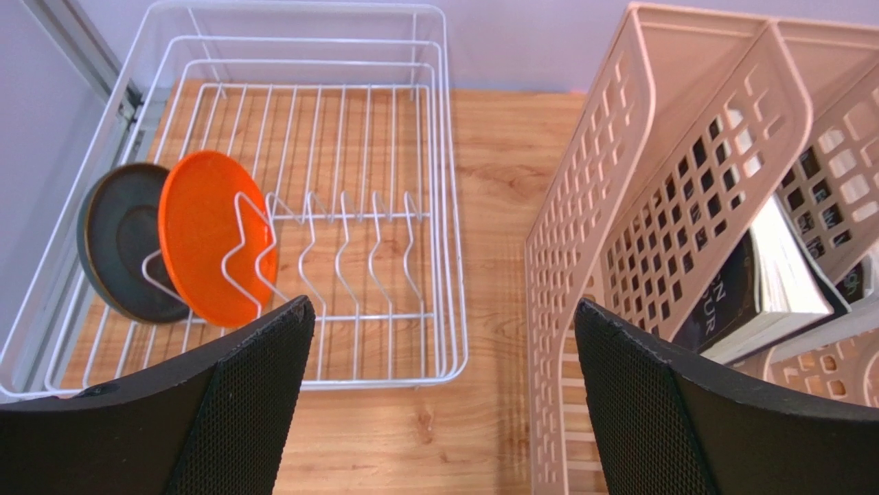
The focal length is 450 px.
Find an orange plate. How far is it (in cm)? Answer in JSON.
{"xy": [211, 237], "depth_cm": 37.0}
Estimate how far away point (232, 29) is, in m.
0.515
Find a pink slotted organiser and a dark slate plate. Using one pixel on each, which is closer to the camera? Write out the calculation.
Pink slotted organiser: at (640, 205), depth ≈ 39.5 cm
Dark slate plate: at (119, 243), depth ≈ 35.4 cm
Comparison: 35.4 < 39.5
Closer to the camera: dark slate plate
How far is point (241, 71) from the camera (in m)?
0.560
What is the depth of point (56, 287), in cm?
46.7
